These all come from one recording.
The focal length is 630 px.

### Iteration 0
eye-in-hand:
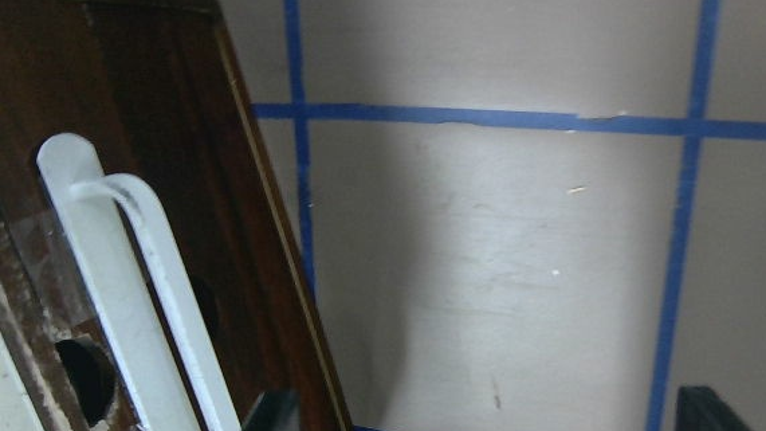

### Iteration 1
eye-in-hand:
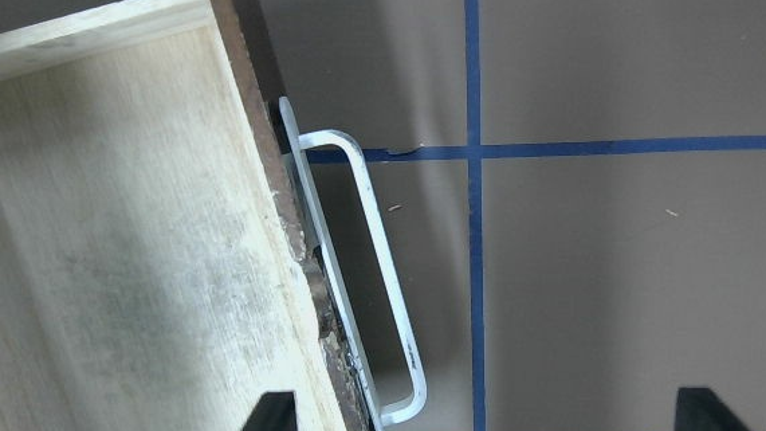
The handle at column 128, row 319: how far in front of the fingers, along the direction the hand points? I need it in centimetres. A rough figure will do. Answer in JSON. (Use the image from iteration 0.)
{"answer_cm": 11}
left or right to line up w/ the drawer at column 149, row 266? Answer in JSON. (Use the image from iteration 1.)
{"answer": "left"}
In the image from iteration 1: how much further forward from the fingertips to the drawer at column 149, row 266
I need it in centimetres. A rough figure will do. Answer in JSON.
{"answer_cm": 20}
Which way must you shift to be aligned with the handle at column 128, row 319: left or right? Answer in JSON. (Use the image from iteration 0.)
{"answer": "left"}
